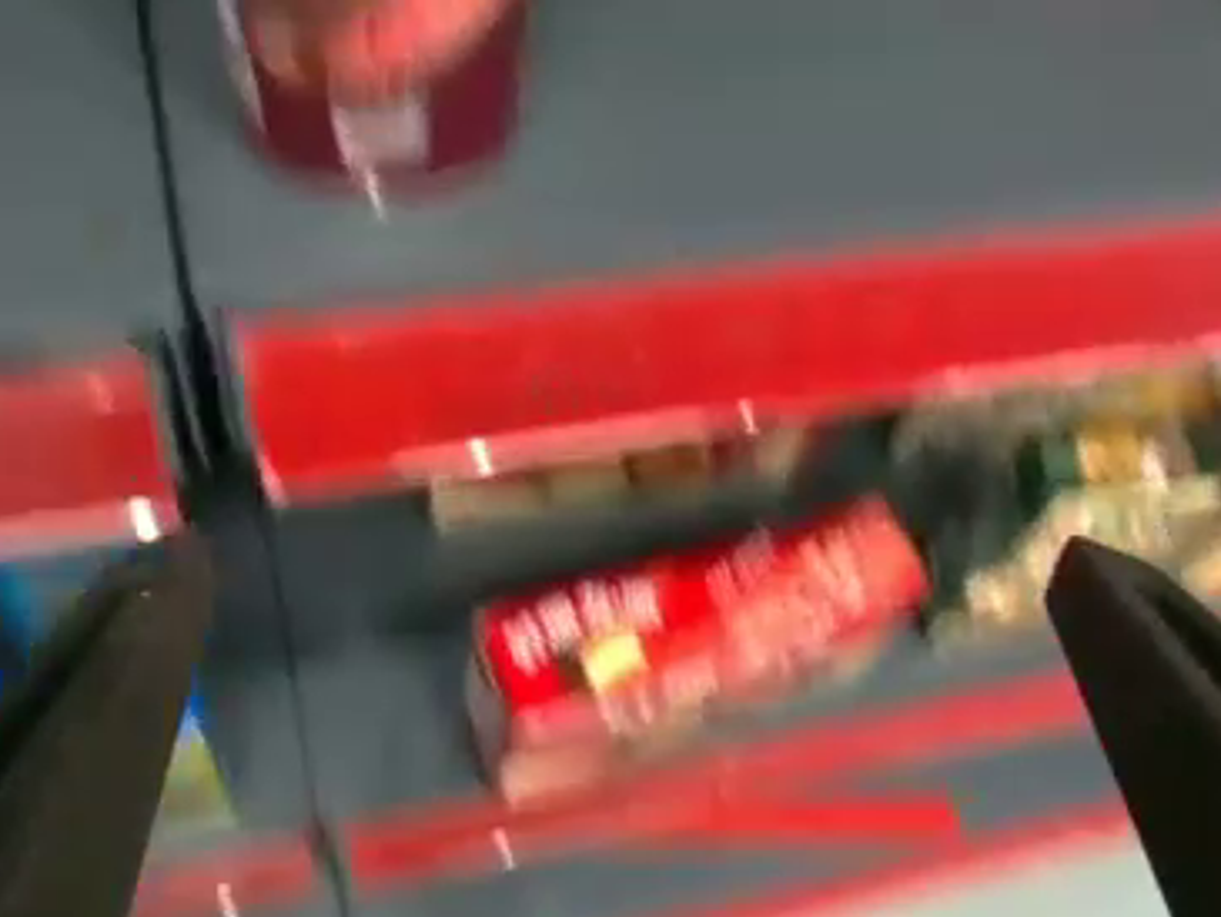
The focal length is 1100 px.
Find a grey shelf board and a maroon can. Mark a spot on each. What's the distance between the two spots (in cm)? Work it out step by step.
Grey shelf board: at (754, 128), depth ≈ 27.1 cm
Maroon can: at (376, 78), depth ≈ 21.6 cm
Gap in the image plane ≈ 8.5 cm
Depth gap = 27.1 - 21.6 = 5.5 cm
Total distance = √(gap in the image plane² + depth gap²) = √(8.5² + 5.5²) = 10.1 cm
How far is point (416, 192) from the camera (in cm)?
24.3
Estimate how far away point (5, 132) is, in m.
0.25
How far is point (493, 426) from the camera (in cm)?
25.5
